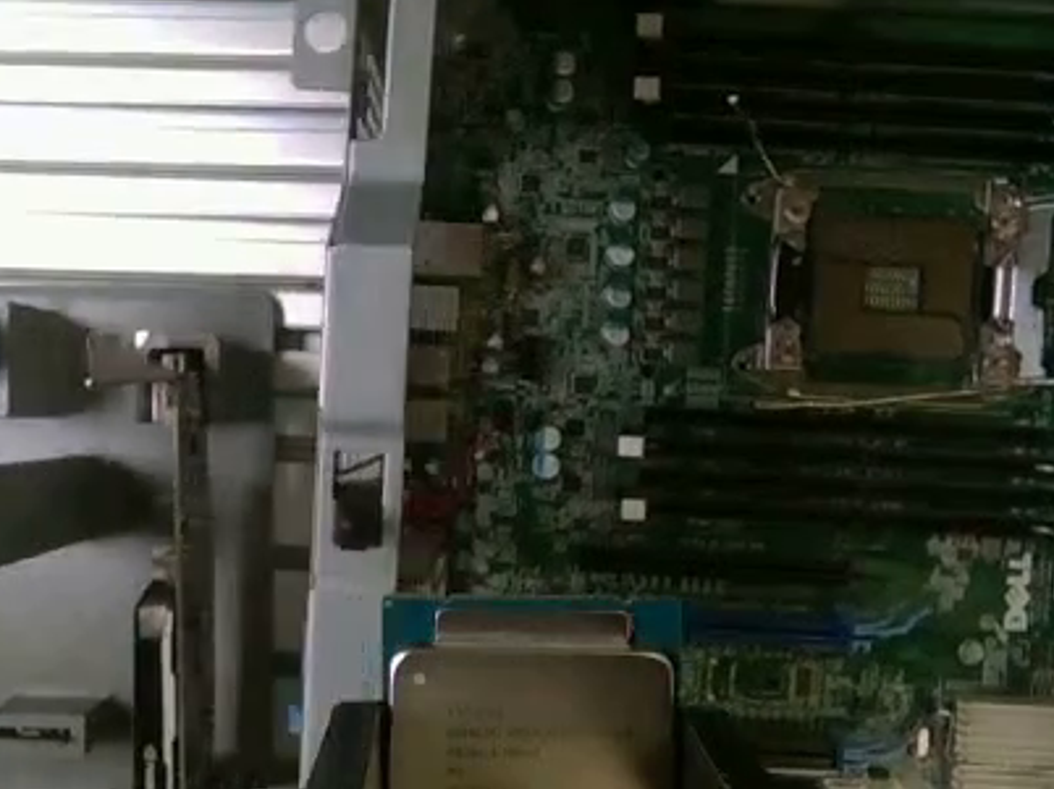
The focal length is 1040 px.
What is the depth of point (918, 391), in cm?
34.5
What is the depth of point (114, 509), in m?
0.369
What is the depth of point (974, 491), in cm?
34.4
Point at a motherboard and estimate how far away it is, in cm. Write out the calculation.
Location: (856, 334)
Endpoints: (801, 773), (950, 14)
Apparent size = √((950 - 801)² + (773 - 14)²) = 773 px
Actual size ≈ 26.2 cm
Depth = focal length × actual size / apparent size = 1040 × 26.2 / 773 = 35.2 cm
